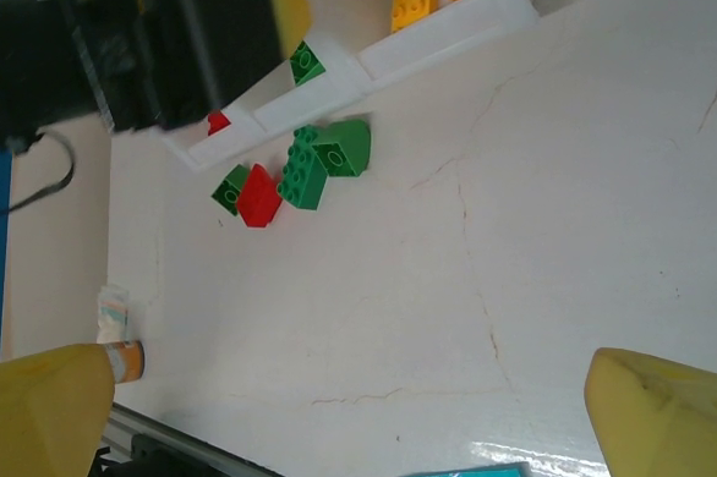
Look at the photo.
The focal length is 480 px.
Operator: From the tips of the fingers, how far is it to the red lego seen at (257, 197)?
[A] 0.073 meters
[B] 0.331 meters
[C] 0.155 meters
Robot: B
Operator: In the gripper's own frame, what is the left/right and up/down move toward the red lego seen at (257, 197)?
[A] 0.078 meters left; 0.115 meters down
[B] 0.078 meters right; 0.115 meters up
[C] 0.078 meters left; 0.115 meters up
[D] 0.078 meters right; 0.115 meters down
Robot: A
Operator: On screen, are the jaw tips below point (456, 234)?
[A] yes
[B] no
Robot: A
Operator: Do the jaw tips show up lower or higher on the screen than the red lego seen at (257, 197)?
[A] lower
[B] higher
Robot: A
